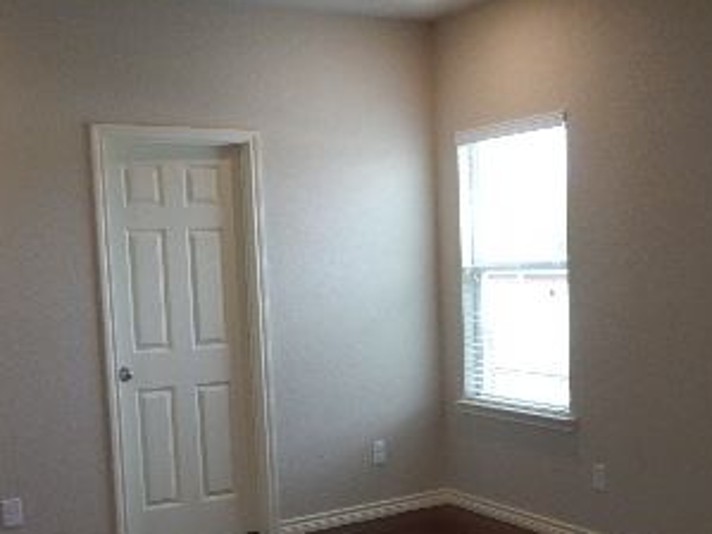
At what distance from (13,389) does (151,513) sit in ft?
3.02

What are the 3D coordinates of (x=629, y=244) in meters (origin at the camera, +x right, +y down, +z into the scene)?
(1.20, -0.10, 4.37)

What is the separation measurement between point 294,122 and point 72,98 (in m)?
1.09

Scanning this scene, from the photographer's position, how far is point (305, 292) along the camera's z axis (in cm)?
525

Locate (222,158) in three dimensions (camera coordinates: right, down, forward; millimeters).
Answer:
(-655, -530, 5173)

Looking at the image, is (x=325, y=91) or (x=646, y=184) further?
(x=325, y=91)

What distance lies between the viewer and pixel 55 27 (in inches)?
184

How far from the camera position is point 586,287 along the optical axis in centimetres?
462

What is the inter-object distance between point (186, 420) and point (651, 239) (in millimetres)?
2405

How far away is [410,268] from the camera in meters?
5.57

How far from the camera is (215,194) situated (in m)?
5.16

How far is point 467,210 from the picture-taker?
5449 millimetres

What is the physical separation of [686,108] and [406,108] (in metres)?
1.83

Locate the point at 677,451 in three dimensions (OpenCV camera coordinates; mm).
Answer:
(1363, 780, 4145)

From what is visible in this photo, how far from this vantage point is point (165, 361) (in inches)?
197

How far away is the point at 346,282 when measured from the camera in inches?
211

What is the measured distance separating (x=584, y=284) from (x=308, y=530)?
192 cm

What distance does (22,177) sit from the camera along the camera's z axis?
4.57 m

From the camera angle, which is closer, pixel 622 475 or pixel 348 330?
pixel 622 475

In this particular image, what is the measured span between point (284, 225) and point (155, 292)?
0.72 metres

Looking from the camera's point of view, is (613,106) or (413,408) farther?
(413,408)
